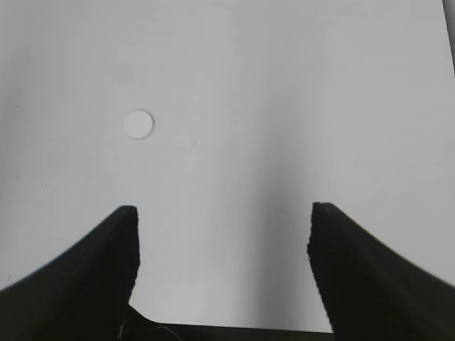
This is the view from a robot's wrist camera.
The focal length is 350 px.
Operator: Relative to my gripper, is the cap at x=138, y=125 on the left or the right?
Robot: Left
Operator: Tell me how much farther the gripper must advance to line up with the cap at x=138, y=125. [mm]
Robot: 352 mm
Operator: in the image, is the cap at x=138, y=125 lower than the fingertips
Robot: No
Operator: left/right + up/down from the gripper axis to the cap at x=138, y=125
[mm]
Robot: Left by 111 mm; down by 83 mm
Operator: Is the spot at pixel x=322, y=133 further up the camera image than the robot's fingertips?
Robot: Yes
